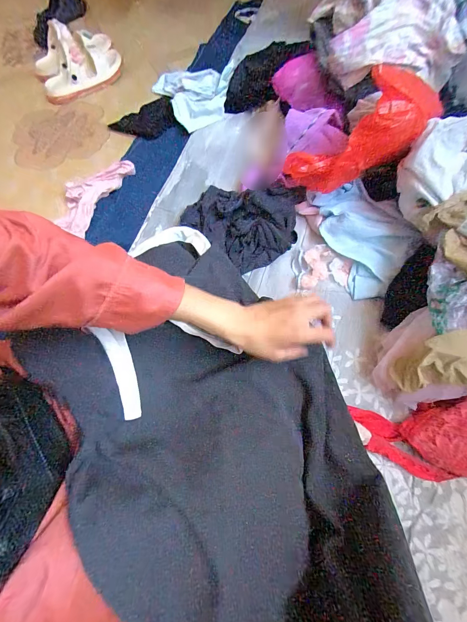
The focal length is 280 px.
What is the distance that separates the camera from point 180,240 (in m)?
0.536

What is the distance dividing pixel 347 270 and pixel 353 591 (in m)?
0.478

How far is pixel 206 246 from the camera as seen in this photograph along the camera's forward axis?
20.46 inches

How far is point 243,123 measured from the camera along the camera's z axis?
792 mm

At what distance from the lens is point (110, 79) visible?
3.235ft

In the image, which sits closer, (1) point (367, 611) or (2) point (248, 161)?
(1) point (367, 611)

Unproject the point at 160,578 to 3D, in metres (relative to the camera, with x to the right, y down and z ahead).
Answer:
(-0.079, 0.288, 0.305)

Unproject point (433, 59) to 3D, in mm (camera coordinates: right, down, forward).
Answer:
(380, -478, 535)

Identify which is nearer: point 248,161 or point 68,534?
point 68,534

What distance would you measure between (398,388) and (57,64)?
1436 mm

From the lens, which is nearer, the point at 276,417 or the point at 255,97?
the point at 276,417

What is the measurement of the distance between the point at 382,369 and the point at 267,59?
0.832 meters

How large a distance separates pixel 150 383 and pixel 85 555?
0.631ft

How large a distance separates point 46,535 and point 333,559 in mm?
314

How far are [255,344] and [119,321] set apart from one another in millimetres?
163

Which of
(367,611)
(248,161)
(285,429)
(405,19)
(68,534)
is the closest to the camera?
(367,611)

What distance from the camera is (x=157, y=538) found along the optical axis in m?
0.320

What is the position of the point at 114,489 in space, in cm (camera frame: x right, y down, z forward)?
(-14.2, 21.2, 33.6)

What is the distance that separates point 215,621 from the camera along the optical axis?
0.953ft

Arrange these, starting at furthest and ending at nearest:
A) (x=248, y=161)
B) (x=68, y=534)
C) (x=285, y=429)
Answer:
(x=248, y=161)
(x=285, y=429)
(x=68, y=534)

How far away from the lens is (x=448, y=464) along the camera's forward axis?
0.425 meters

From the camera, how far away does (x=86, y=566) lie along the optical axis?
0.297 m

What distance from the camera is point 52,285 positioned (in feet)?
0.873
